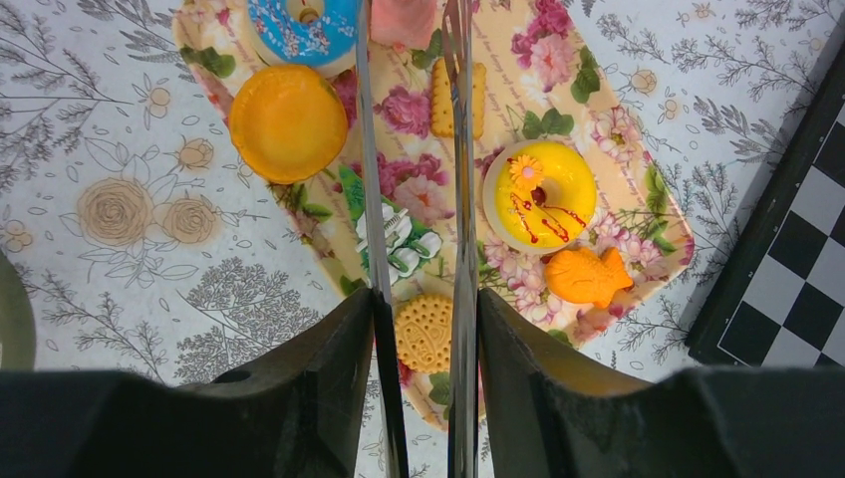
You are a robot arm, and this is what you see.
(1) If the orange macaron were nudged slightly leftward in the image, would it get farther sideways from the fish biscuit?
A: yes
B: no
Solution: A: yes
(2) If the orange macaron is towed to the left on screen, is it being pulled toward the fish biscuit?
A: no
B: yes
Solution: A: no
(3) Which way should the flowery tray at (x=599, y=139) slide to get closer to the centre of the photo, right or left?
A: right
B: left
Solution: B: left
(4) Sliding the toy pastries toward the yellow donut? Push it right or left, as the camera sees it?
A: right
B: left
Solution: A: right
